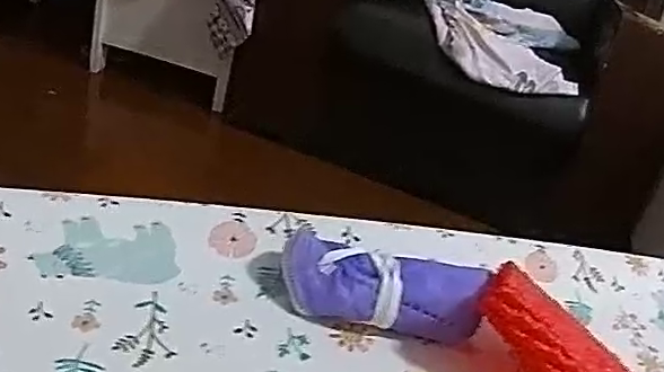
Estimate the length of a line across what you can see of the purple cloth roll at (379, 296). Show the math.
Real size ≈ 3.4 cm
Opposite edges: (372, 326), (389, 255)
Size in the image = √((389 − 372)² + (326 − 255)²) = 73 px
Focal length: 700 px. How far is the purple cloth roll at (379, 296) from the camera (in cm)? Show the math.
Depth = focal length × real size ÷ size in the image = 700 × 3.4 ÷ 73 = 32.6 cm
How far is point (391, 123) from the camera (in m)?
1.381
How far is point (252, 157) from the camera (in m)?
1.477
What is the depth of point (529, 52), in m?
1.259
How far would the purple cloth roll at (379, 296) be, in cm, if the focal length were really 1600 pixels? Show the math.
Depth = focal length × real size ÷ size in the image = 1600 × 3.4 ÷ 73 = 74.5 cm
